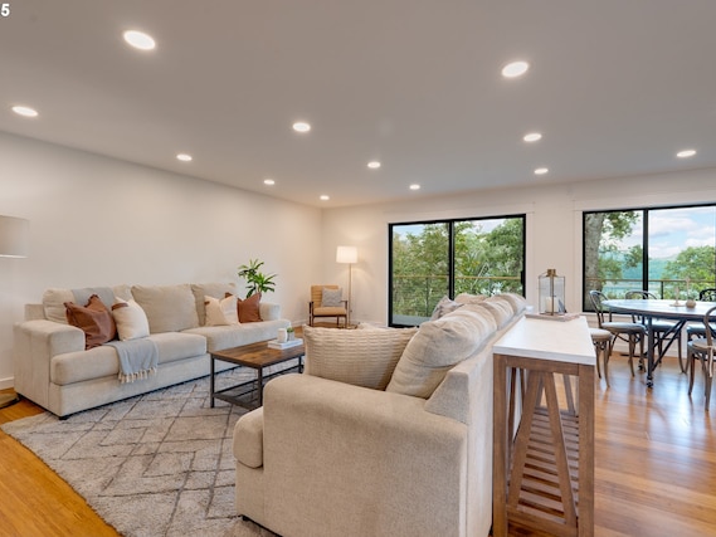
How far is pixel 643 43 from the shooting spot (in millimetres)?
1966

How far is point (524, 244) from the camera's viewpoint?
220 inches

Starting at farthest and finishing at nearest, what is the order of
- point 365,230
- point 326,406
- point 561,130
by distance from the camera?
point 365,230 → point 561,130 → point 326,406

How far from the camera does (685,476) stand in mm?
2049

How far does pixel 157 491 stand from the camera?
1.87m

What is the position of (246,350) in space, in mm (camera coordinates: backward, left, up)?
(-3190, 997, -727)

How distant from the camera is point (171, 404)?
119 inches

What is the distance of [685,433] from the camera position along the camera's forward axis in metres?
2.56

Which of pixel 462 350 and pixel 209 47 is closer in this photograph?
pixel 462 350

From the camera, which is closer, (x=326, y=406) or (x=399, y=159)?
(x=326, y=406)

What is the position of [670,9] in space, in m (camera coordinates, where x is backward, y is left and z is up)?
(-1.71, -1.47, 1.22)

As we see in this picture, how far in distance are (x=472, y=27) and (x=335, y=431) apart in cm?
202

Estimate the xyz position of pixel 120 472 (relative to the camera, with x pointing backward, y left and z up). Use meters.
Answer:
(-2.03, 1.35, -1.16)

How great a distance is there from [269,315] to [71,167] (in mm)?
2635

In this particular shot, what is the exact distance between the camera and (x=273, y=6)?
1.71 meters

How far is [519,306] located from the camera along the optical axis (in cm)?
262

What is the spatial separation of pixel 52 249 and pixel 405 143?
3.72m

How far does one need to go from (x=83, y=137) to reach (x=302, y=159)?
211cm

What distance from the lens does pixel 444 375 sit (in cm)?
139

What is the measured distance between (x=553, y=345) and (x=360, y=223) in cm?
554

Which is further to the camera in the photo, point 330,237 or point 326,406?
point 330,237

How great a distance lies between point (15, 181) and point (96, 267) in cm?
105

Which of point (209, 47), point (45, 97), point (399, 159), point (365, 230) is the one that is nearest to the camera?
point (209, 47)
